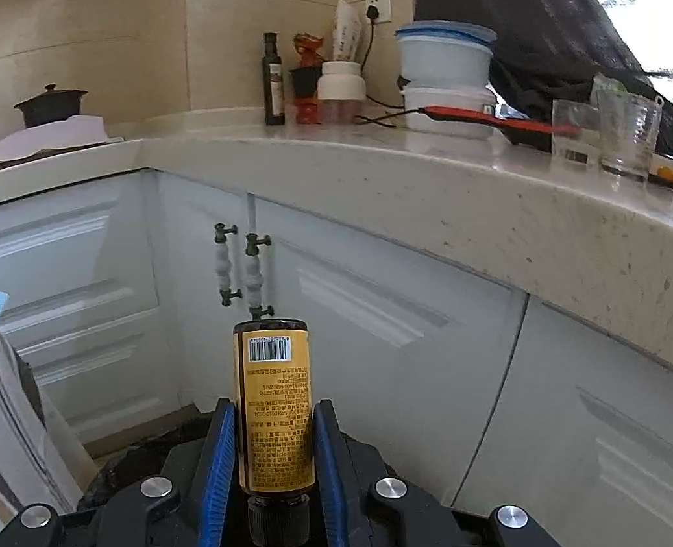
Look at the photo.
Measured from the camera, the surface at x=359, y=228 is 0.338 m away.
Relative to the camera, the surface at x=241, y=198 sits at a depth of 0.484 m.
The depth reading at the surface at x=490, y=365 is 0.267 m.
